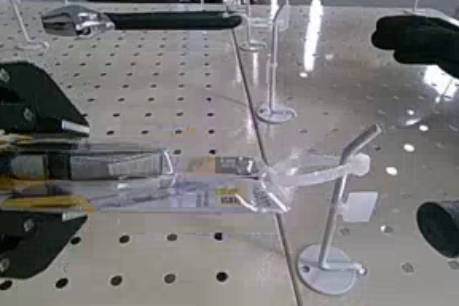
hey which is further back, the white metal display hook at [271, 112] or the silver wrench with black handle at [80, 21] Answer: white metal display hook
